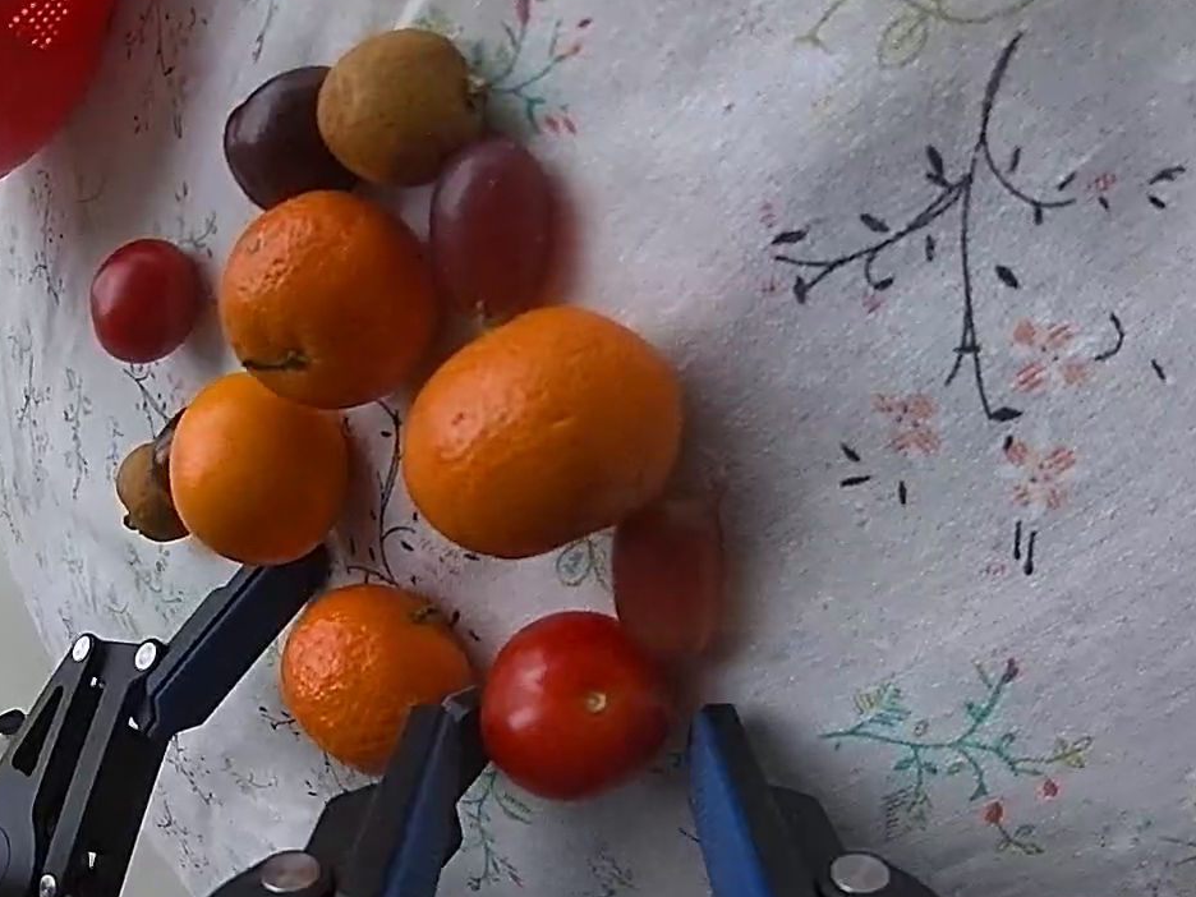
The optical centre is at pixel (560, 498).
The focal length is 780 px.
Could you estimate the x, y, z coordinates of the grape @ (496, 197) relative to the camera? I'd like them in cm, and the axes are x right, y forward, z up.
(-1.0, 10.6, 4.8)

